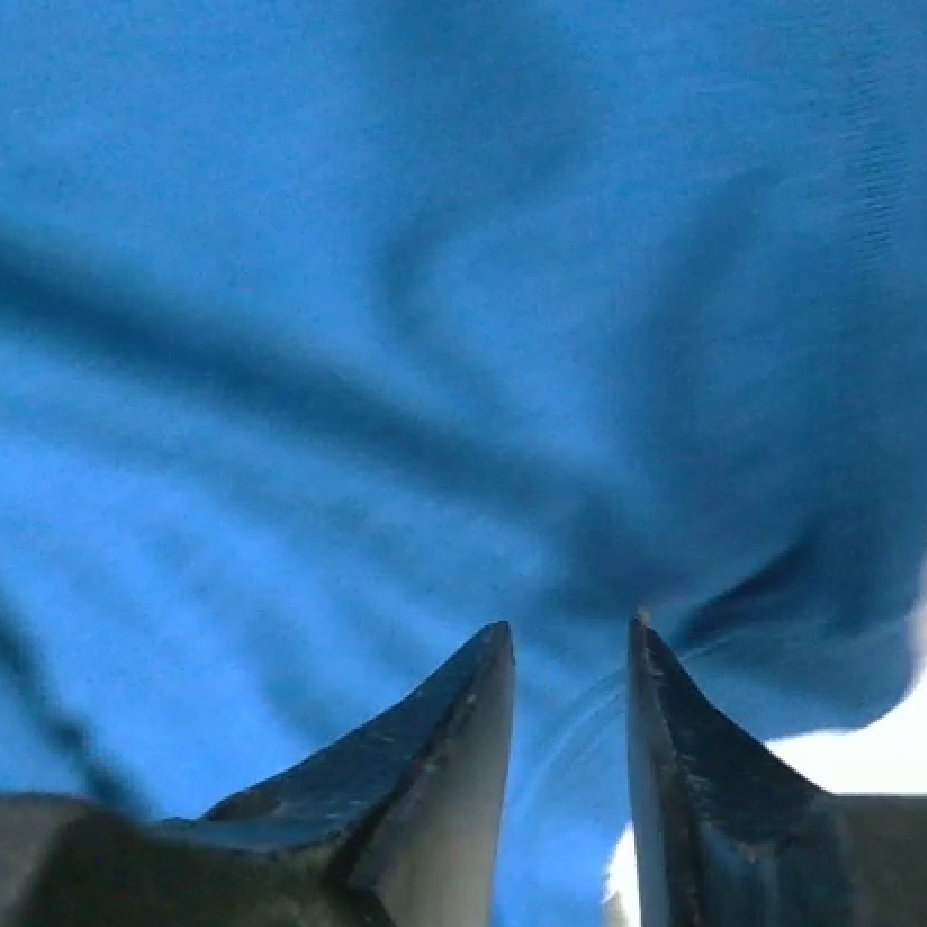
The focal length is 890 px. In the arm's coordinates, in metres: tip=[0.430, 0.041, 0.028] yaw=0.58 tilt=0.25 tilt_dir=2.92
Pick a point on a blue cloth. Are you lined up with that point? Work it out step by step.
Blue cloth: pixel (313, 338)
Where the gripper would land: (581, 595)
Offset right in the image ≈ -0.040 m
Offset up in the image ≈ 0.048 m
Image right, in the arm's axes = (cos(yaw), sin(yaw)) = (cos(0.58), sin(0.58)) = (0.836, 0.548)
Image up, in the arm's axes = (-sin(yaw), cos(yaw)) = (-0.548, 0.836)
Move = offset right * image right + offset up * image up = -0.040 * (0.836, 0.548) + 0.048 * (-0.548, 0.836) = (-0.060, 0.018) m
Goal = tip + move = (0.430, 0.041) + (-0.060, 0.018) = (0.370, 0.059) m
Distance to move = sqrt((-0.060)^2 + 0.018^2) = 0.063 m
Lined up (within 0.02 m)? 0.063 >= 0.02, so no
